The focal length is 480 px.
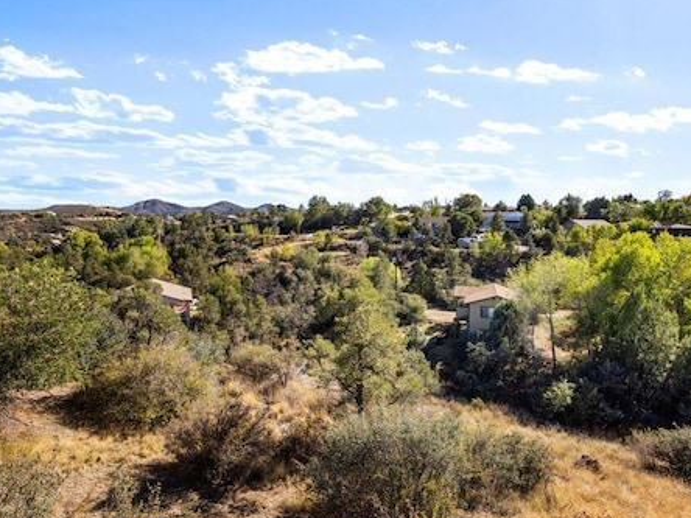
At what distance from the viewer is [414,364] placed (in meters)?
24.4

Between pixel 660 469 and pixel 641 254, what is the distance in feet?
64.6

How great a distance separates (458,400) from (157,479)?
20.5 meters

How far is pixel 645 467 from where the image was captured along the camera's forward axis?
50.1 ft

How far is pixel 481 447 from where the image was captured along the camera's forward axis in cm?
1125

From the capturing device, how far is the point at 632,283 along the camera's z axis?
3106 centimetres

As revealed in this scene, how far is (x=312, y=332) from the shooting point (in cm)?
4306

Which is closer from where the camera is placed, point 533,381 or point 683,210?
point 533,381

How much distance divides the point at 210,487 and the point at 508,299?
3011 centimetres

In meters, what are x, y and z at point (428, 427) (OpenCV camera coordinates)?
(1.56, 3.16, 9.07)

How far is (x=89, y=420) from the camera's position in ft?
44.0

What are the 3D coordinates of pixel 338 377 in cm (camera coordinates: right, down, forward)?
(-23, 364, 1472)

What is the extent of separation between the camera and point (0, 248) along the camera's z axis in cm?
5090

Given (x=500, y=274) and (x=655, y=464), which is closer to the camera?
(x=655, y=464)

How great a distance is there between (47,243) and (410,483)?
248 ft

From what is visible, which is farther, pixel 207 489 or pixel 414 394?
pixel 414 394

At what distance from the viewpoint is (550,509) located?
32.9ft

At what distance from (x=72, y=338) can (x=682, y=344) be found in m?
30.0

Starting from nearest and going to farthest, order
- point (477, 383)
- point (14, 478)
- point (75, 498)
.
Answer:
point (14, 478)
point (75, 498)
point (477, 383)

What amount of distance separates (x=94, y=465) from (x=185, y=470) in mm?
2136

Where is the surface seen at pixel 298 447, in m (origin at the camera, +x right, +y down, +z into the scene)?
(-1.16, 4.55, 11.59)

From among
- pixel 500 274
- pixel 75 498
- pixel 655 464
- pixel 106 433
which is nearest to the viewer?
pixel 75 498

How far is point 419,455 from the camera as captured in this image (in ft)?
27.9
